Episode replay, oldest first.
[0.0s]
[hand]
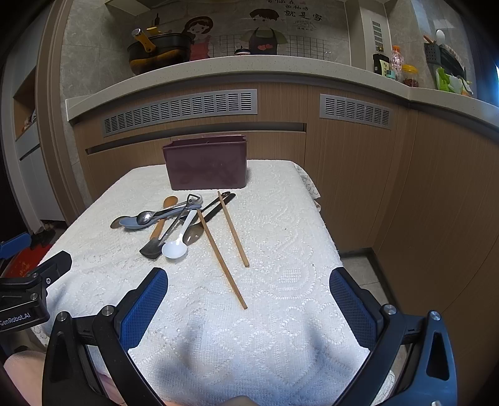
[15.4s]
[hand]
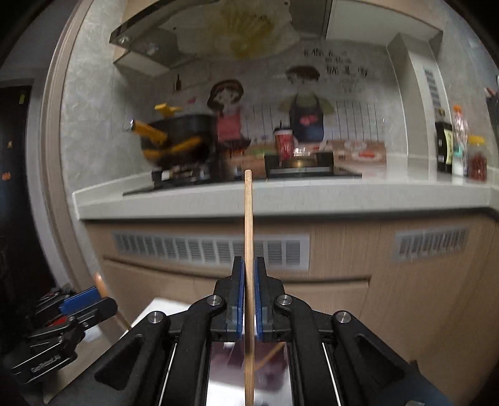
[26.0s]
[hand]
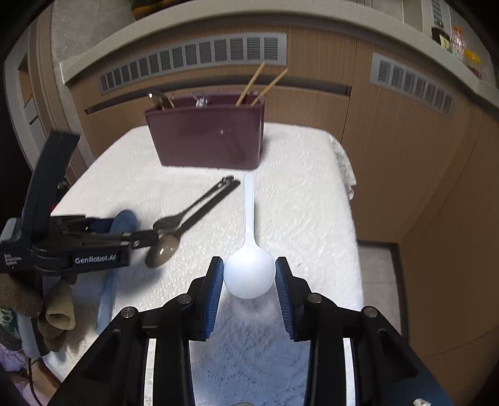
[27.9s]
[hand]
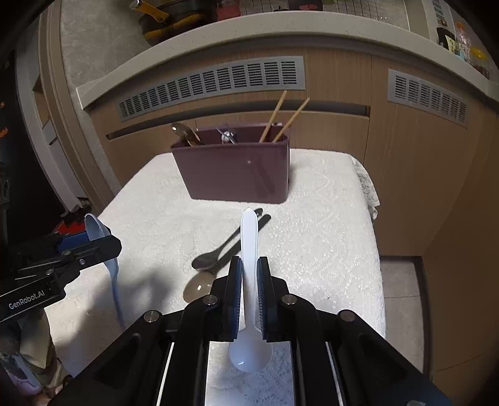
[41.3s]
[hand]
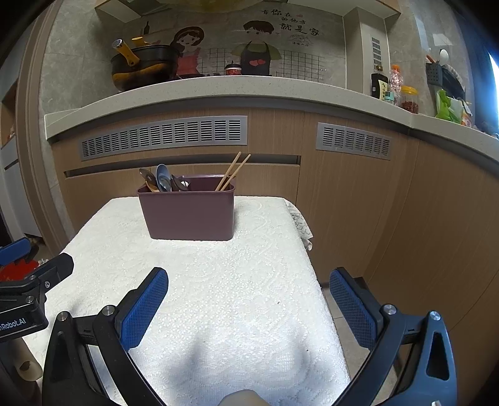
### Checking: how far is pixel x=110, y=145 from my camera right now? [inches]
18.2 in.

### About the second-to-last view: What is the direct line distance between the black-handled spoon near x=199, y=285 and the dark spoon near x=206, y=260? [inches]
1.5 in.

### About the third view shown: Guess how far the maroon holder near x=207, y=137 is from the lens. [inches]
10.2 in.

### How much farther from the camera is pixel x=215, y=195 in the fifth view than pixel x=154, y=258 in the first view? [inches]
3.1 in.

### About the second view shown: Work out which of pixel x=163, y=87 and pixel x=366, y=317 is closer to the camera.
Pixel x=366, y=317.

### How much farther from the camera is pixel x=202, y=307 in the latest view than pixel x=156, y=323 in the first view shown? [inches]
2.9 in.

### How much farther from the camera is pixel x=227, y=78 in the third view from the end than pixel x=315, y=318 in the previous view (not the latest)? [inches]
12.1 in.

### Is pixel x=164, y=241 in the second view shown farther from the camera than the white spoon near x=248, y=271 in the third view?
Yes.

